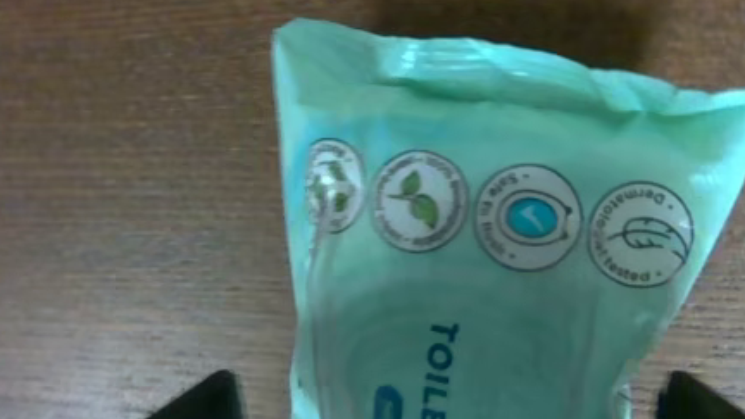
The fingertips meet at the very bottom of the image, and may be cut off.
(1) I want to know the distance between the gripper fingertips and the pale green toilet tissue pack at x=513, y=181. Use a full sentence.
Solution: From the fingertips, the distance to the pale green toilet tissue pack at x=513, y=181 comes to 44 millimeters.
